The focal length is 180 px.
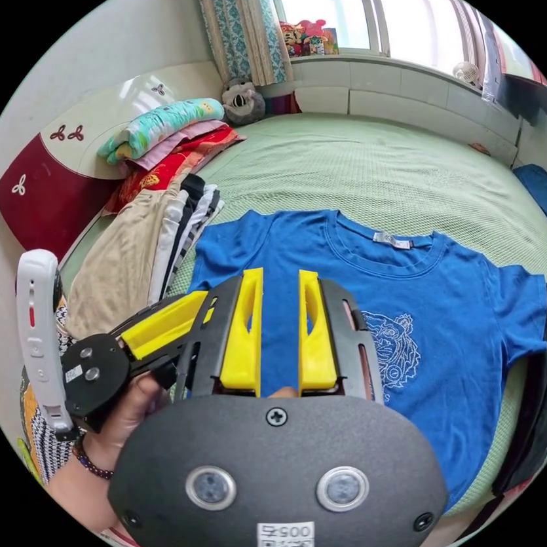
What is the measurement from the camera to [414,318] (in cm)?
19.1

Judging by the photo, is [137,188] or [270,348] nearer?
[270,348]

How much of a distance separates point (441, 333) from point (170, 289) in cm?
43.3

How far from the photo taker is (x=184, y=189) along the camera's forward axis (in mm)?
317

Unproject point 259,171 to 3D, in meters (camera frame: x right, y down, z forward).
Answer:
(-0.047, -0.317, 0.520)

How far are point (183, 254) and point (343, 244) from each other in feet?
0.939

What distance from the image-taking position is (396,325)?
0.195 metres

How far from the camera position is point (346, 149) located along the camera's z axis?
530mm

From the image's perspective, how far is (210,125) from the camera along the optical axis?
67.6 cm

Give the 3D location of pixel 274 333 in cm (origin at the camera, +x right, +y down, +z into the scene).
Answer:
(0.1, 7.6, 22.4)

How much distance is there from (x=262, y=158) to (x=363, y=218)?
1.508ft

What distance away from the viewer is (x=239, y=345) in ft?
0.234

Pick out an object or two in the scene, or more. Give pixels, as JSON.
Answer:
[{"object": "blue t-shirt", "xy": [452, 300]}]

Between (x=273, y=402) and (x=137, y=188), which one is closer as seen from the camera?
(x=273, y=402)

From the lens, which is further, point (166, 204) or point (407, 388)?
point (166, 204)

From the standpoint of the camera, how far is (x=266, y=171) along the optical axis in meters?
0.491

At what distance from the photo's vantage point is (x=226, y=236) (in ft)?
1.116

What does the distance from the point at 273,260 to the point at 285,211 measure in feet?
0.388
